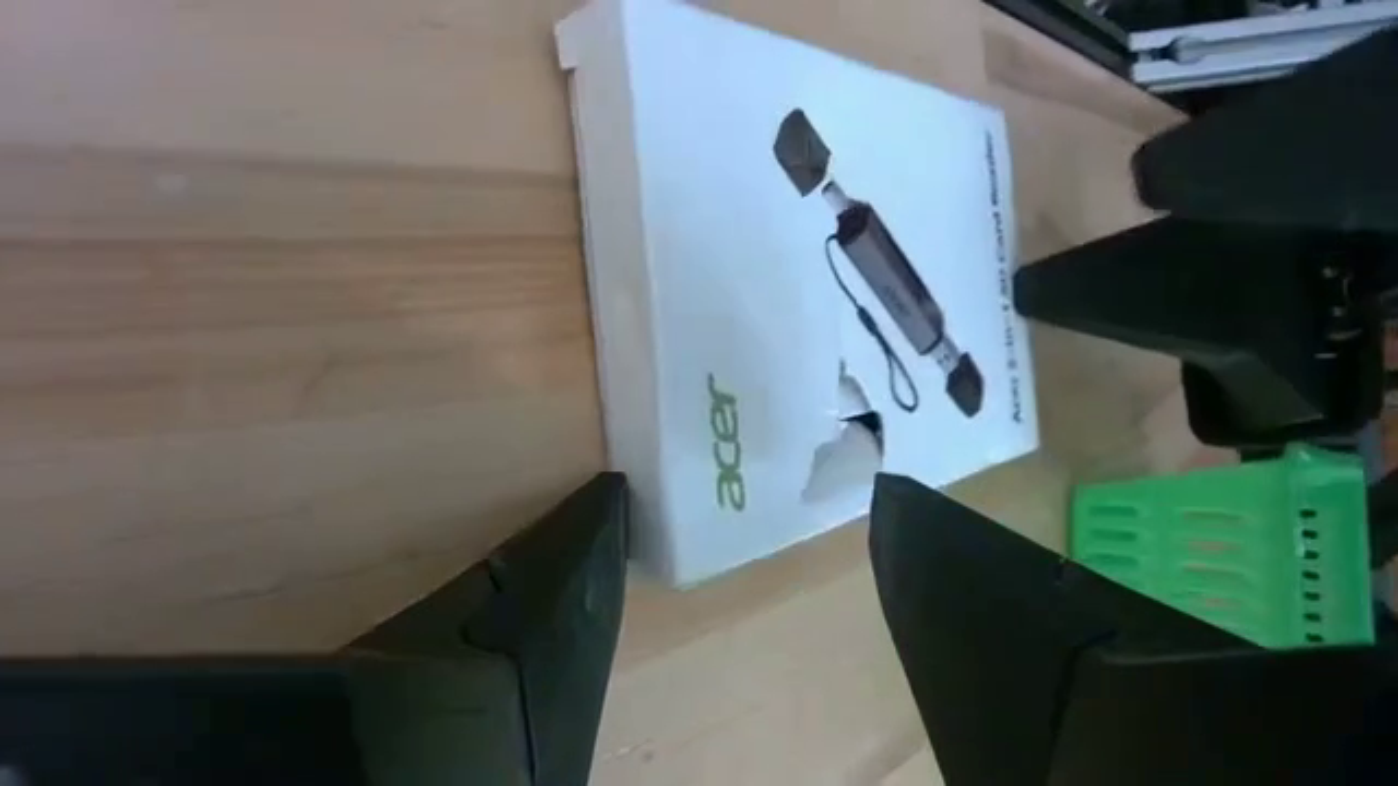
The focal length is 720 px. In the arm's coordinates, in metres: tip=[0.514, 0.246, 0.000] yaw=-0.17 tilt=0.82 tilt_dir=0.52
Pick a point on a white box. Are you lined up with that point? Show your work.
White box: at (745, 363)
Going straight down, the gripper lands at: (763, 513)
Offset right in the picture ≈ -0.005 m
Offset up in the picture ≈ 0.022 m
Picture right, in the arm's axes = (cos(yaw), sin(yaw)) = (cos(-0.17), sin(-0.17)) = (0.986, -0.169)
Picture up, in the arm's axes = (-sin(yaw), cos(yaw)) = (0.169, 0.986)
Move = offset right * picture right + offset up * picture up = -0.005 * (0.986, -0.169) + 0.022 * (0.169, 0.986) = (-0.001, 0.023) m
New position = tip + move = (0.514, 0.246) + (-0.001, 0.023) = (0.513, 0.269) m
Length of the move = sqrt((-0.001)^2 + 0.023^2) = 0.023 m
Lined up (within 0.02 m)? 0.023 >= 0.02, so no
